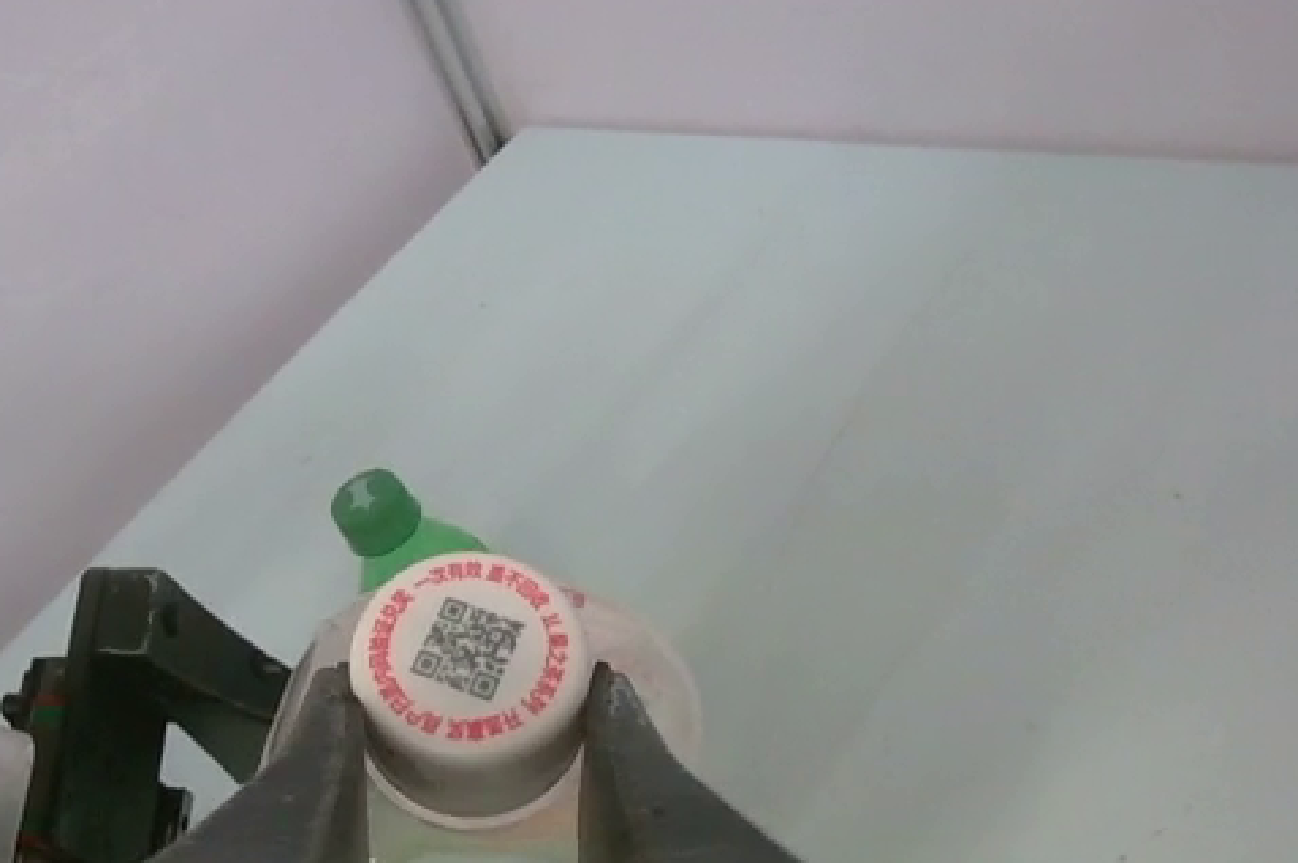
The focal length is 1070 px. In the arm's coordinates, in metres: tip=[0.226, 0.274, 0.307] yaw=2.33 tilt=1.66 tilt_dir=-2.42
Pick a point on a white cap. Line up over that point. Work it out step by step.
White cap: at (468, 644)
Going straight down, the gripper lands at: (486, 696)
Gap right in the image ~ 0.006 m
Gap up in the image ~ -0.006 m, ignoring height (the point only appears above the landing spot because of the viewpoint)
Image right, in the arm's axes = (cos(yaw), sin(yaw)) = (cos(2.33), sin(2.33)) = (-0.688, 0.725)
Image up, in the arm's axes = (-sin(yaw), cos(yaw)) = (-0.725, -0.688)
Move = gap right * image right + gap up * image up = 0.006 * (-0.688, 0.725) + (-0.006) * (-0.725, -0.688) = (0.000, 0.008) m
New position = tip + move = (0.226, 0.274) + (0.000, 0.008) = (0.226, 0.282) m
Distance to move = sqrt(0.000**2 + 0.008**2) = 0.008 m
Already lined up (within 0.02 m)? 0.008 < 0.02, so yes
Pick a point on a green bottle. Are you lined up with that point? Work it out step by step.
Green bottle: at (384, 522)
Going straight down, the gripper lands at: (486, 696)
Gap right in the image ~ -0.100 m
Gap up in the image ~ 0.207 m
Image right, in the arm's axes = (cos(yaw), sin(yaw)) = (cos(2.33), sin(2.33)) = (-0.688, 0.725)
Image up, in the arm's axes = (-sin(yaw), cos(yaw)) = (-0.725, -0.688)
Move = gap right * image right + gap up * image up = -0.100 * (-0.688, 0.725) + 0.207 * (-0.725, -0.688) = (-0.081, -0.215) m
New position = tip + move = (0.226, 0.274) + (-0.081, -0.215) = (0.145, 0.059) m
Distance to move = sqrt((-0.081)**2 + (-0.215)**2) = 0.230 m
Lined up (within 0.02 m)? 0.230 >= 0.02, so no
